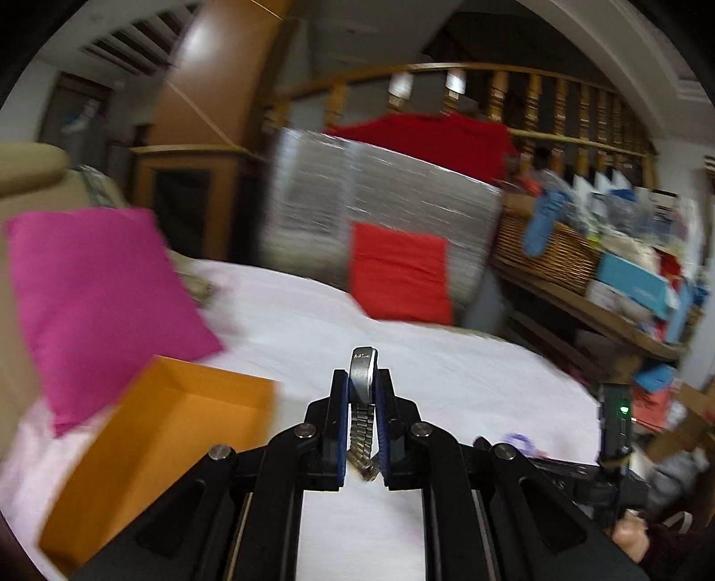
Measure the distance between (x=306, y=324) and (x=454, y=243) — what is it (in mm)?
809

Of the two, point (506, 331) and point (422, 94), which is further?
point (506, 331)

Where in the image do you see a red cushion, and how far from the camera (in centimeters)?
(399,273), 99.9 centimeters

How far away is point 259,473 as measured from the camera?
5.6 centimetres

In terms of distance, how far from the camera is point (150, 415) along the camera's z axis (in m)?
0.288

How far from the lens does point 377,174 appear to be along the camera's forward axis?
0.997 m

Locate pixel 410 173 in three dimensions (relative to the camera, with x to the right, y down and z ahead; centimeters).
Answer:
(21.5, -54.0, 100.6)

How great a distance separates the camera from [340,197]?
102.4 cm

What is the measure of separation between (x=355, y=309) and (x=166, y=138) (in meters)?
0.895

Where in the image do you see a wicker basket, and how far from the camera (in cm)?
(549, 250), 77.3 cm

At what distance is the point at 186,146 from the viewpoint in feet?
2.159

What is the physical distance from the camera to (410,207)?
1.065 meters

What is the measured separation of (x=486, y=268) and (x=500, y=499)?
1.344 m

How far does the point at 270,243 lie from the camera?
1.070 metres

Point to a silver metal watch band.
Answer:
[363, 416]

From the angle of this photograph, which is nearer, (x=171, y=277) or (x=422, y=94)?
(x=171, y=277)

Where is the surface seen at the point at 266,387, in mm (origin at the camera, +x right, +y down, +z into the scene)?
(-126, 112, 354)

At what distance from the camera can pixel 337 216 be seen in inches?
41.62

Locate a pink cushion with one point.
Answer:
(94, 304)

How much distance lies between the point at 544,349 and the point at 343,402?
128.3 centimetres

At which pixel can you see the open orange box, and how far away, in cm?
[152, 447], 24.4 cm

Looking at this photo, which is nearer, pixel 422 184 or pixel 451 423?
pixel 451 423
